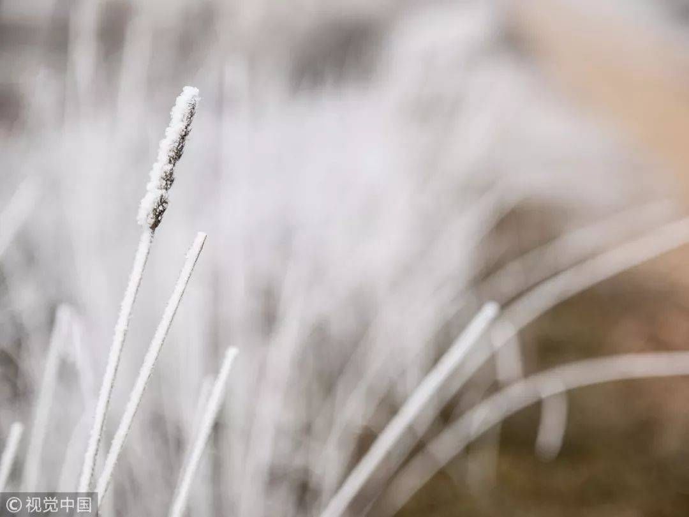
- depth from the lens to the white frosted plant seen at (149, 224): 33 cm
